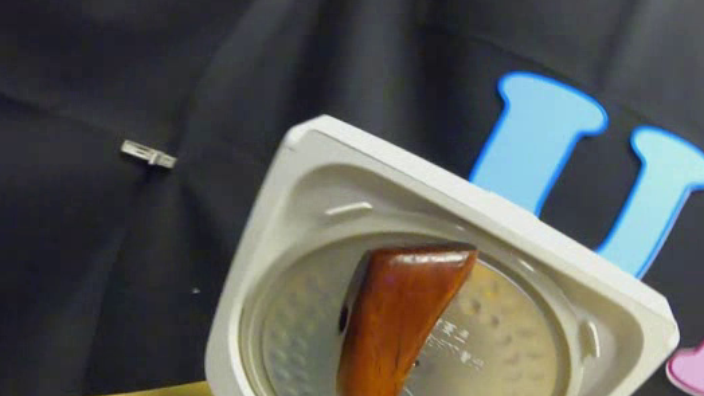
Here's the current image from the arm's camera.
What is the distance between the camera and pixel x=525, y=326?
17.7 centimeters.
Compare pixel x=375, y=132 with pixel x=446, y=210: which one is closer to the camera?
Pixel x=446, y=210.
Looking at this photo, what's the depth of pixel x=173, y=375?
66.3 centimeters.
How far off is pixel x=286, y=185 from whoever took this picture?
18.9 centimeters.
What's the range from the camera to pixel x=689, y=231?
43.5 centimeters.
Measure pixel x=375, y=132 to pixel x=446, y=210, straight line.
46.4 centimeters.
